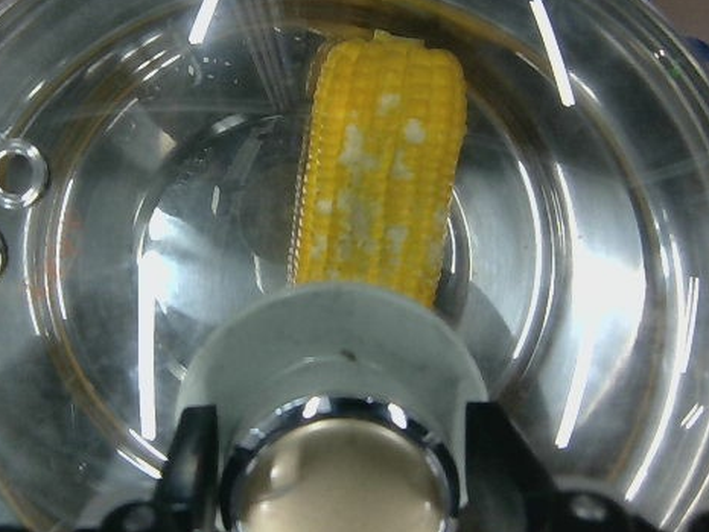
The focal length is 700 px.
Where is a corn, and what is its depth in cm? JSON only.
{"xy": [387, 128], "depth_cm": 21.9}
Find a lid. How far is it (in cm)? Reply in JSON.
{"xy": [82, 201], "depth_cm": 24.8}
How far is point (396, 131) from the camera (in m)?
0.218
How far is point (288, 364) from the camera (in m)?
0.152
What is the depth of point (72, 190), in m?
0.242
